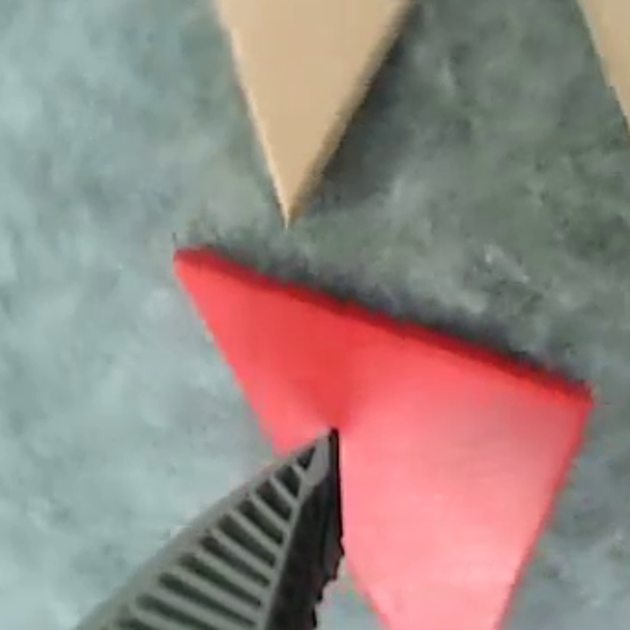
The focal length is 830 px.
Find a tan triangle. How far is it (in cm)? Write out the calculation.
Position in the image: (297, 30)
Endpoints: (235, 65), (409, 8)
Span in pixels = √((409 − 235)² + (65 − 8)²) = 183 px
Physical span ≈ 2.5 cm
Depth = focal length × physical span / span in pixels = 830 × 2.5 / 183 = 11.3 cm
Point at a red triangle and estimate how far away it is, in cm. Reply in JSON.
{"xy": [418, 462], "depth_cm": 13.9}
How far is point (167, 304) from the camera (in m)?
0.14
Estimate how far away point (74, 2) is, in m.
0.12
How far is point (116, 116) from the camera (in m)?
0.12
